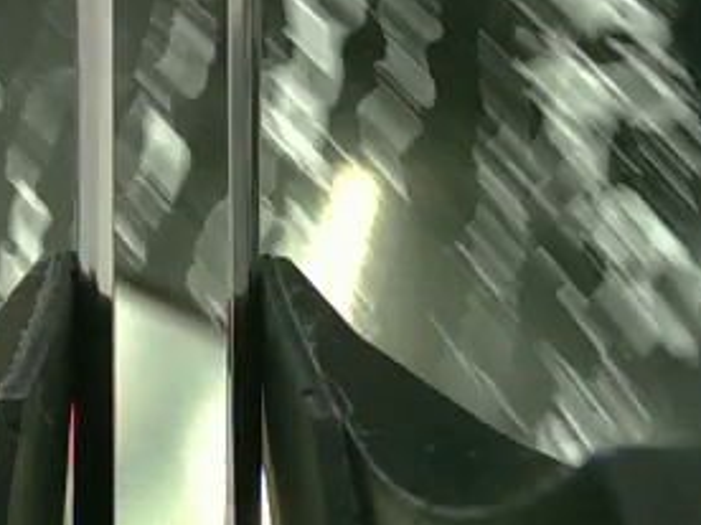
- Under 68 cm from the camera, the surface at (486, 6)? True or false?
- True.
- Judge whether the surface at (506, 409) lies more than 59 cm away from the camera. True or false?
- False.
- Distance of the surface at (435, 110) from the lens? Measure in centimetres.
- About 36.8 cm.
